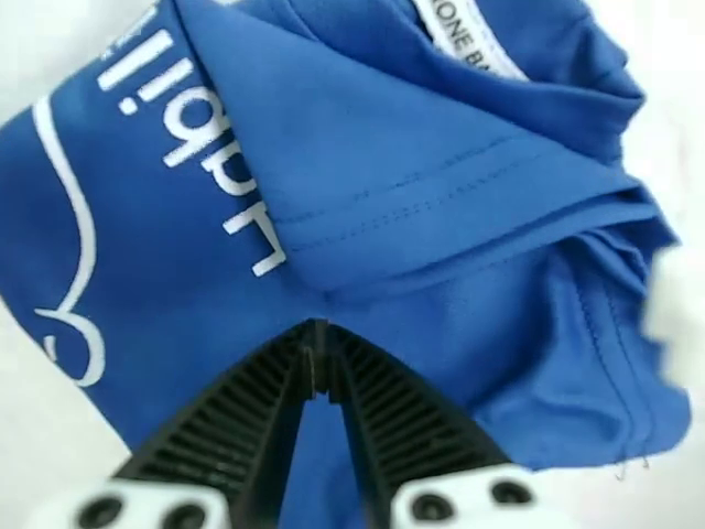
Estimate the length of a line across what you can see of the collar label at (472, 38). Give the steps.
Physical size ≈ 1.0 cm
Edges: (449, 55), (489, 27)
Size in the image = √((489 - 449)² + (55 - 27)²) = 49 px
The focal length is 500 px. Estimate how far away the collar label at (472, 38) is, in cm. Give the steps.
Depth = focal length · physical size / size in the image = 500 · 1.0 / 49 = 10.2 cm
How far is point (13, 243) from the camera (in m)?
0.129
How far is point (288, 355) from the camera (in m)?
0.112
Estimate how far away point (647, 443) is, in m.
0.151
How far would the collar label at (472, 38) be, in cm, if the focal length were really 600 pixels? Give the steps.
Depth = focal length · physical size / size in the image = 600 · 1.0 / 49 = 12.2 cm
